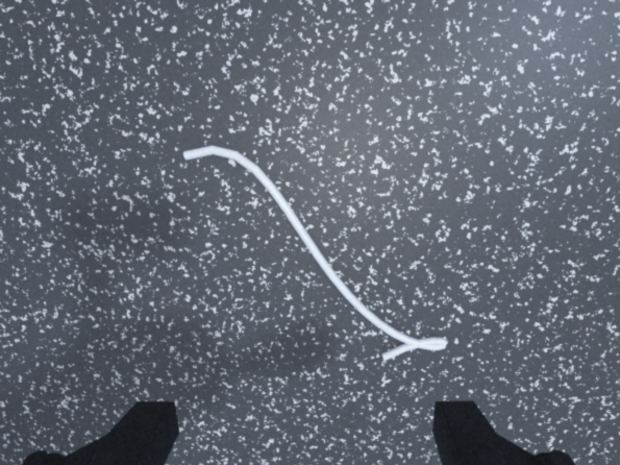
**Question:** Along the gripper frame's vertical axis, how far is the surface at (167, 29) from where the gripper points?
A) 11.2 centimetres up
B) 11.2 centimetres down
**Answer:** A) 11.2 centimetres up

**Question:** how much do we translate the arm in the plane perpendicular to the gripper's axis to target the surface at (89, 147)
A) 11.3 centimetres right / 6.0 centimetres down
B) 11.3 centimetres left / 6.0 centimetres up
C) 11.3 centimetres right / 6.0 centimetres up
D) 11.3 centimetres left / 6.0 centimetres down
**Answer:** B) 11.3 centimetres left / 6.0 centimetres up

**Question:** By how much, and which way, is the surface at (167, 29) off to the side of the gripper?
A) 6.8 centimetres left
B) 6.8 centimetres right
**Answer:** A) 6.8 centimetres left

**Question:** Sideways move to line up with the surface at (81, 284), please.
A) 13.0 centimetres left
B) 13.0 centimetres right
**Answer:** A) 13.0 centimetres left

